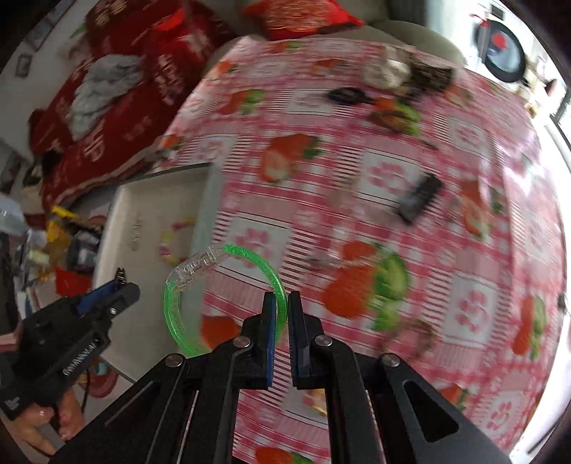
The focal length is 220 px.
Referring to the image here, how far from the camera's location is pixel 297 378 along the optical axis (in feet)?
0.203

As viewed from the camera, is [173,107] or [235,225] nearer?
[235,225]

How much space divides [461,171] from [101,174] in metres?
1.739

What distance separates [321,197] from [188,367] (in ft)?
0.690

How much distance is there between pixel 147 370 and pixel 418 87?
59.5cm

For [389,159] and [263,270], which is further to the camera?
[389,159]

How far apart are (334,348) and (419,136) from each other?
0.955ft

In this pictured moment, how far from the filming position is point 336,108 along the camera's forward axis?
0.270 metres

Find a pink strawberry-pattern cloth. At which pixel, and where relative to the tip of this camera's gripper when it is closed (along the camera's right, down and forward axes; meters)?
(393, 178), offset (0.128, -0.111, 0.090)

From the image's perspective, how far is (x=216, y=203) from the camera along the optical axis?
0.855 feet

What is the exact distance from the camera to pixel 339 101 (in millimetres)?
270

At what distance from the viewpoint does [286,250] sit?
0.228 m

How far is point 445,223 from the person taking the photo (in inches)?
7.41

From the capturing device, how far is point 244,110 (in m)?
0.319

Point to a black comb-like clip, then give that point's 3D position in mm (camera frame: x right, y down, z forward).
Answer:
[419, 201], at (149, -44, 197)

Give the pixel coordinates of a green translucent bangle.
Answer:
(186, 321)

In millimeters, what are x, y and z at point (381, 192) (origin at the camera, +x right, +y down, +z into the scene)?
(112, -55, 218)

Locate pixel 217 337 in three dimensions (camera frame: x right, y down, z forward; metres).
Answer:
(-0.068, 0.103, 0.219)

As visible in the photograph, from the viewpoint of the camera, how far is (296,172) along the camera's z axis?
9.94 inches

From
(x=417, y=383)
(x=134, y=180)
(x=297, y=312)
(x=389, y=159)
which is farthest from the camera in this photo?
(x=134, y=180)
